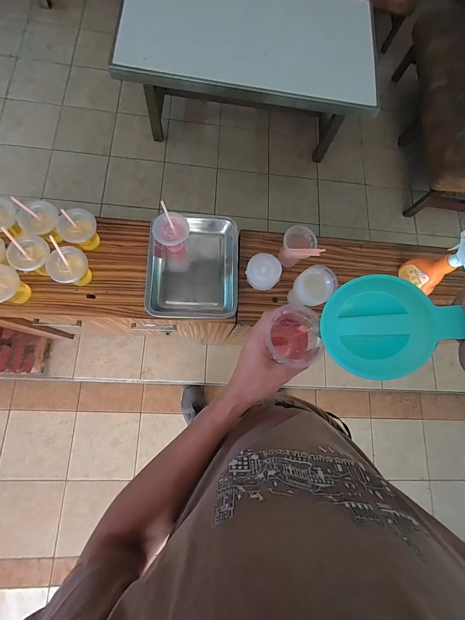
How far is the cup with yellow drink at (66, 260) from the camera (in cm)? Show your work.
Endpoints: (53, 236), (53, 280)
Physical size ≈ 10.8 cm
Size in pixels = 280 − 236 = 44 px
Focal length ≈ 270 px
Depth = focal length × physical size / size in pixels = 270 × 10.8 / 44 = 66.3 cm
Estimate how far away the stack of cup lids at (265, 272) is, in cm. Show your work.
Endpoints: (263, 252), (263, 291)
Physical size ≈ 10.7 cm
Size in pixels = 291 − 252 = 39 px
Depth = focal length × physical size / size in pixels = 270 × 10.7 / 39 = 74.1 cm
